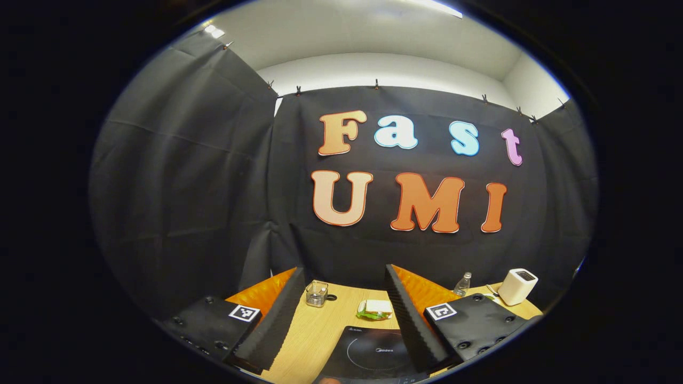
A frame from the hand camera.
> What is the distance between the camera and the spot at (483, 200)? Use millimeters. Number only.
608
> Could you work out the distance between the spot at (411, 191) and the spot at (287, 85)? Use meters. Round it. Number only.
1.25
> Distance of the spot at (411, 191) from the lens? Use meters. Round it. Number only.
0.74
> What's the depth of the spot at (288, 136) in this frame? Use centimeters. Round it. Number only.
96
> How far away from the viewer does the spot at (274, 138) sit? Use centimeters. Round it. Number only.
99
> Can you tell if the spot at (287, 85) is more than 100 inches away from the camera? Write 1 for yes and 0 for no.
0
